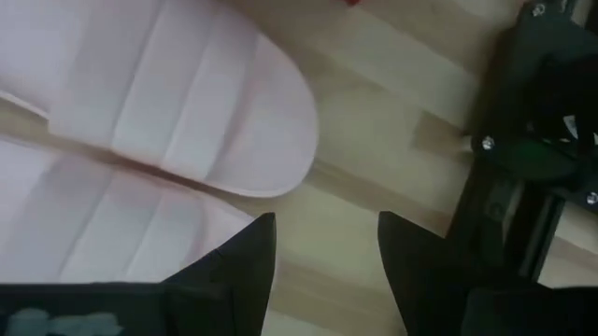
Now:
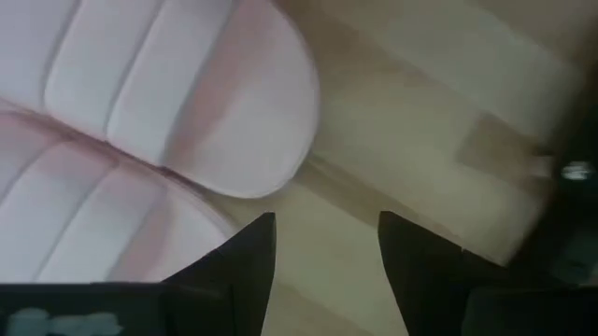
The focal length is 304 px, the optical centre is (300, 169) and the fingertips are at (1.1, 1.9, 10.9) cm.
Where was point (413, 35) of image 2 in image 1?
[368, 58]
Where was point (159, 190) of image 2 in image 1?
[197, 202]
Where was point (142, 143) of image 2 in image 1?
[195, 162]
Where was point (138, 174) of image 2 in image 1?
[181, 192]
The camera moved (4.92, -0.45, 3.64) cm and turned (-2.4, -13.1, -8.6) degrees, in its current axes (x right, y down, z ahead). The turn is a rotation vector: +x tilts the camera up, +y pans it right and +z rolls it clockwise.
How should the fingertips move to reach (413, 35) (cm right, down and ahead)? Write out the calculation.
Match in image 1: (368, 58)
Lens distortion: small
With the camera's turn undone = (368, 58) rotated by (2.4, 13.1, 8.6) degrees = (467, 51)
Parallax in x = 467 - 413 = 54 px
Pixels from centre = 467 - 300 = 167 px
Depth = (focal length * move right - pixels from centre * move ahead) / parallax = (304 * 4.92 - 167 * 3.64) / 54 = (1495.68 - 607.88) / 54 = 887.8 / 54 = 16.4 cm
Right of the camera = (x - centre x) * depth / focal length = (413 - 300) * 16.4 / 304 = 6.1 cm
Down from the camera = (y - centre y) * depth / focal length = (35 - 169) * 16.4 / 304 = -7.2 cm
Offset = (right, down, depth) - fingertips = (6.1, -7.2, 16.4) - (1.1, 1.9, 10.9) = (5.0, -9.1, 5.5) cm
Would the fingertips close on that exact spot? no
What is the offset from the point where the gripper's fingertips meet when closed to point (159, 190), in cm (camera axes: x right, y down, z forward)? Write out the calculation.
Match in image 1: (197, 202)
Lens distortion: small
With the camera's turn undone = (197, 202) rotated by (2.4, 13.1, 8.6) degrees = (267, 178)
Parallax in x = 267 - 159 = 108 px
Pixels from centre = 267 - 300 = -33 px
Depth = (focal length * move right - pixels from centre * move ahead) / parallax = (304 * 4.92 - (-33) * 3.64) / 108 = (1495.68 - (-120.12)) / 108 = 1615.8 / 108 = 15.0 cm
Right of the camera = (x - centre x) * depth / focal length = (159 - 300) * 15.0 / 304 = -7.0 cm
Down from the camera = (y - centre y) * depth / focal length = (190 - 169) * 15.0 / 304 = 1.0 cm
Offset = (right, down, depth) - fingertips = (-7.0, 1.0, 15.0) - (1.1, 1.9, 10.9) = (-8.1, -0.9, 4.1) cm
Would the fingertips close on that exact spot? no
